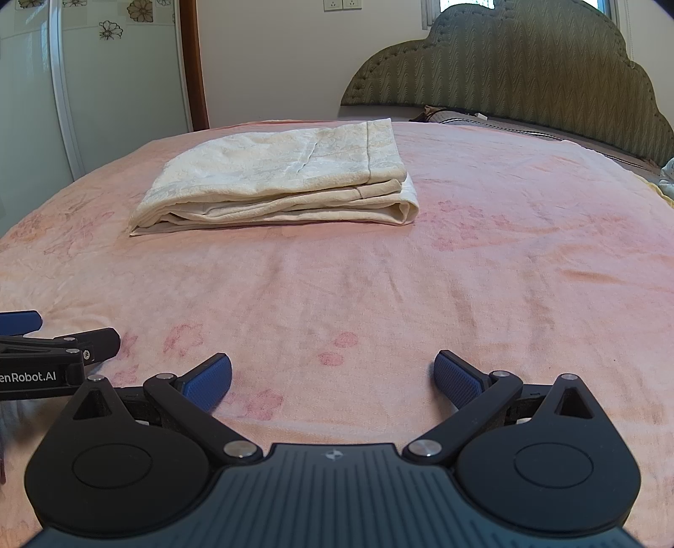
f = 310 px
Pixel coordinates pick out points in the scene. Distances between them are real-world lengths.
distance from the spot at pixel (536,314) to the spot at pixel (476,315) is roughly 40 millimeters
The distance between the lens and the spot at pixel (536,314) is 156 millimeters.
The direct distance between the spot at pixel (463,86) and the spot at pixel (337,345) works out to 1534 millimeters.
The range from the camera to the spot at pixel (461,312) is 162 millimeters.
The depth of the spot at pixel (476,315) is 159 millimeters.
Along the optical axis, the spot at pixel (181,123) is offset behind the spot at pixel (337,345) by 1156 millimeters.
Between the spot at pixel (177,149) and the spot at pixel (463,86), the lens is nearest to the spot at pixel (177,149).
